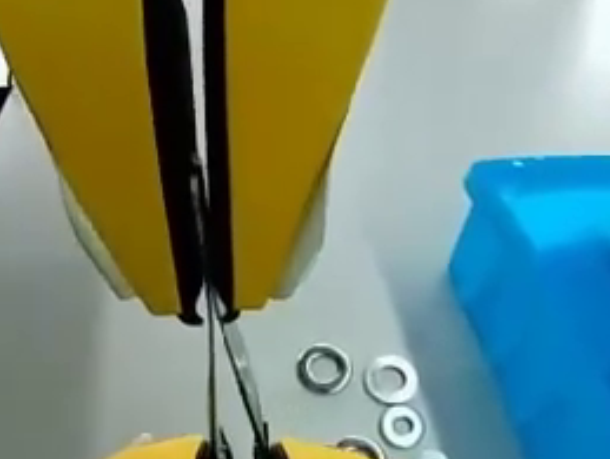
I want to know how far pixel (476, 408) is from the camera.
Approx. 16.5 cm.
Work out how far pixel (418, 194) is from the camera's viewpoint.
Approx. 24.3 cm.
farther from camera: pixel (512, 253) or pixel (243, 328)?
Pixel (243, 328).
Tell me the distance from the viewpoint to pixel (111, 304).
Approx. 18.0 cm.
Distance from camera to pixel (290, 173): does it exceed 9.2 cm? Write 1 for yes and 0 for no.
0
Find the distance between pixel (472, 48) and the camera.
Approx. 38.3 cm.
